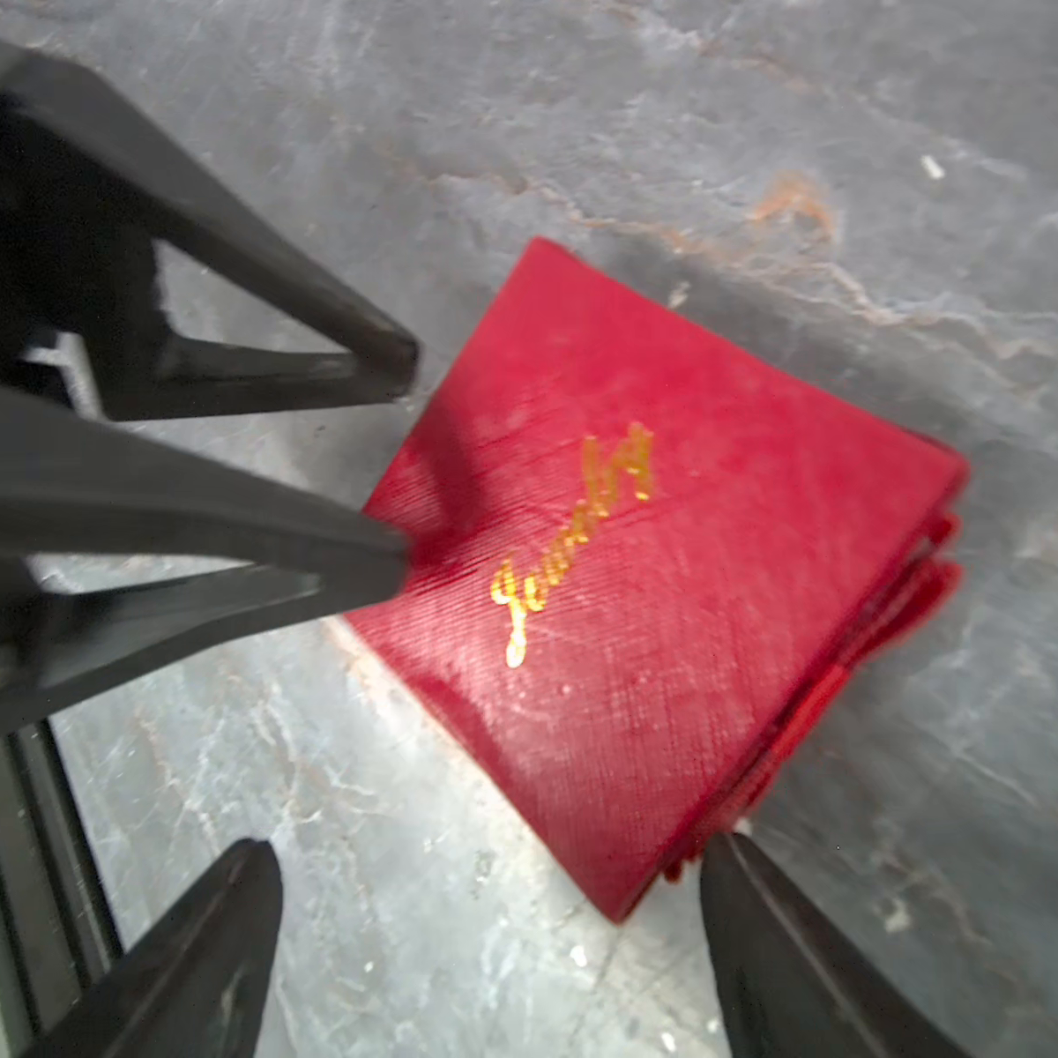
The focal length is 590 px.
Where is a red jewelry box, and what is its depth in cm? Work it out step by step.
Position in the image: (678, 531)
Edge pixels: (504, 792), (771, 368)
Size in pixels = √((771 − 504)² + (792 − 368)²) = 501 px
Actual size ≈ 8.0 cm
Distance = focal length × actual size ÷ size in pixels = 590 × 8.0 ÷ 501 = 9.4 cm
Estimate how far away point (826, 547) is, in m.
0.088
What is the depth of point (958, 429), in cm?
11.3
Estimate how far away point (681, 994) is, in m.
0.120
